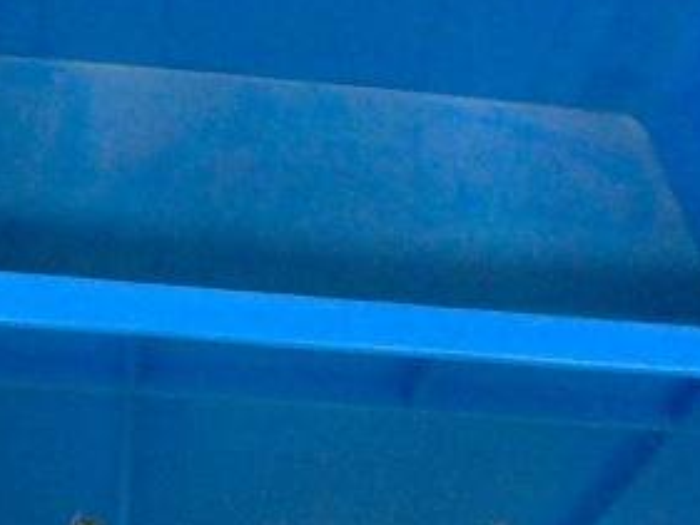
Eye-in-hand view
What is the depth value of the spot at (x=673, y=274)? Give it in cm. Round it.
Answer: 51 centimetres
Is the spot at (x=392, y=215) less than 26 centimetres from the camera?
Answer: no
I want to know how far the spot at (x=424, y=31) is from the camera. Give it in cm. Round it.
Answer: 54 centimetres
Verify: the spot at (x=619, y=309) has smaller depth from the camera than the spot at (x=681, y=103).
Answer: yes
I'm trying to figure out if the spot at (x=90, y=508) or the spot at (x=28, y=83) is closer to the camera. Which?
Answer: the spot at (x=90, y=508)
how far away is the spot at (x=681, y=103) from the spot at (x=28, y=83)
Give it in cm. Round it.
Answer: 34 centimetres
